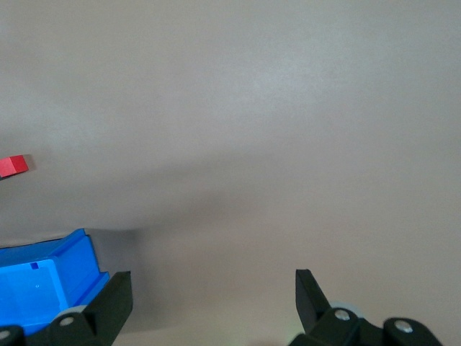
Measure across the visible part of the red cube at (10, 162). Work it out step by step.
Physical size: about 3.7 cm
Endpoints: (9, 156), (14, 173)
Apparent size = sqrt((14 - 9)^2 + (173 - 156)^2) = 18 px
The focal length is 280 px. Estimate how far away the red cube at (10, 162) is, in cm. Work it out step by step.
Depth = focal length * physical size / apparent size = 280 * 3.7 / 18 = 57.6 cm
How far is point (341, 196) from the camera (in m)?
0.597
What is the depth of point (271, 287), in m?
0.648
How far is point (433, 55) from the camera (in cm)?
53.2
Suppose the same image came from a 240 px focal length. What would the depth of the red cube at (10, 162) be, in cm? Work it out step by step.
Depth = focal length * physical size / apparent size = 240 * 3.7 / 18 = 49.3 cm
